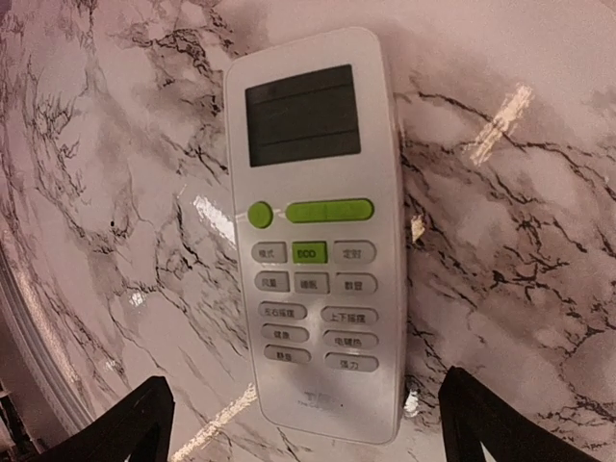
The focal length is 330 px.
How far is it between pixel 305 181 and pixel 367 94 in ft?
0.102

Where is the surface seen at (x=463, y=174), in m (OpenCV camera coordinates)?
(0.050, -0.016, 0.092)

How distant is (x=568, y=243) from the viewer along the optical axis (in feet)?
0.260

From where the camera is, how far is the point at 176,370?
15.9 centimetres

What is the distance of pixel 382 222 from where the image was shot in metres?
0.089

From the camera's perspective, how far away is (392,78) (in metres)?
0.097

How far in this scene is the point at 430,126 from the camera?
0.094 metres

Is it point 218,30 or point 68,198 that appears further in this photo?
point 68,198

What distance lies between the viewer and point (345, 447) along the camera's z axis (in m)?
0.121

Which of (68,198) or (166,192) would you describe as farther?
(68,198)

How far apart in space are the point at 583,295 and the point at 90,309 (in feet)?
0.864

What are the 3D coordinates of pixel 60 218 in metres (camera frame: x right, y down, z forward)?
(-0.175, -0.008, 0.198)

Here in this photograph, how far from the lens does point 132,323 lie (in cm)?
17.1

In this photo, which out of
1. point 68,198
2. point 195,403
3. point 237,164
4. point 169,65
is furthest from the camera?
point 68,198

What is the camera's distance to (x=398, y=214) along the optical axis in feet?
0.287

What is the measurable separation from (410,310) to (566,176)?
67 millimetres

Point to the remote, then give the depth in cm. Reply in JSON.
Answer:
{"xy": [313, 231], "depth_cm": 9.8}

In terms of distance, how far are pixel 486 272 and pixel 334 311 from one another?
49 millimetres
